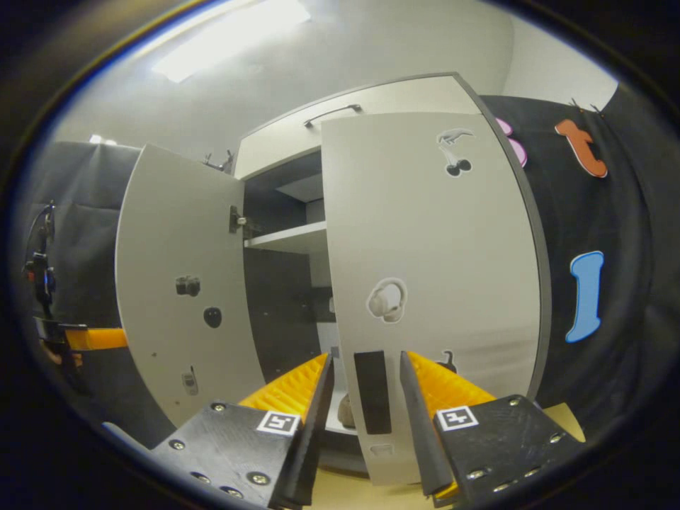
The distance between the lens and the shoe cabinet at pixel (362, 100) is 34.8 centimetres.
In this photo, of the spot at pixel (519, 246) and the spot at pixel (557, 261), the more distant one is the spot at pixel (557, 261).
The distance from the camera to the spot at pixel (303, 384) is 10.3 centimetres.
